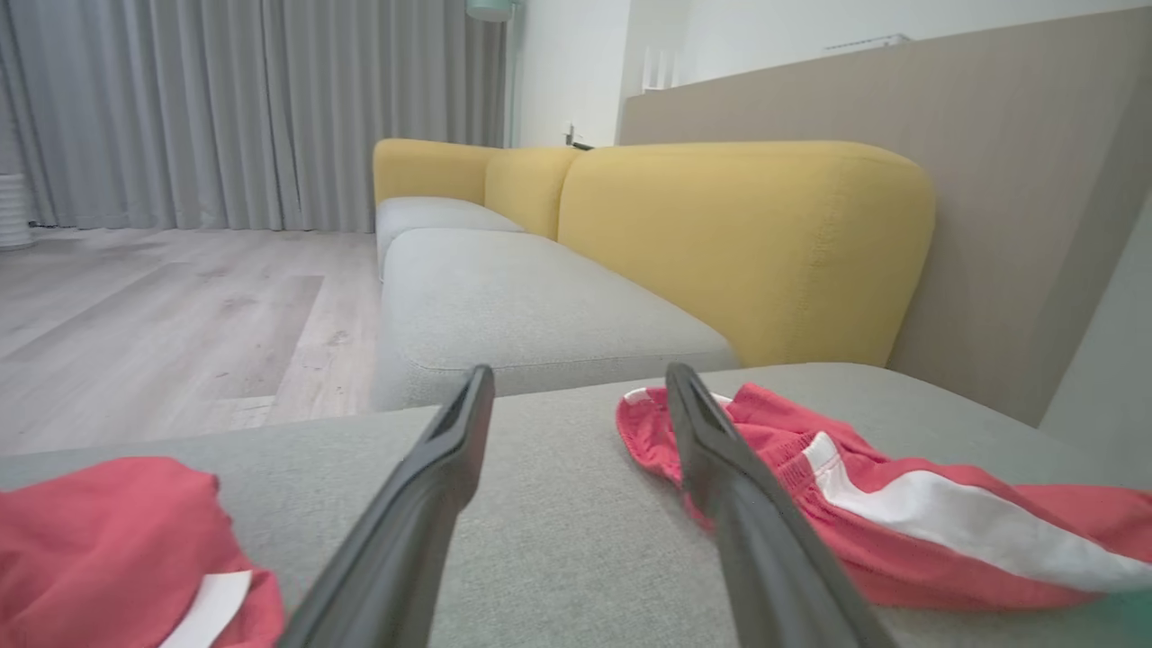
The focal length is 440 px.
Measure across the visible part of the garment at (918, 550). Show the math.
Actual size ≈ 7.6 cm
Edge pixels: (903, 606), (942, 465)
Size in pixels = sqrt((942 - 903)^2 + (606 - 465)^2) = 146 px
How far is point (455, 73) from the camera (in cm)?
309.1
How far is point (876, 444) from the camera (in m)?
0.379
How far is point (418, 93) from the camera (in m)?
3.046
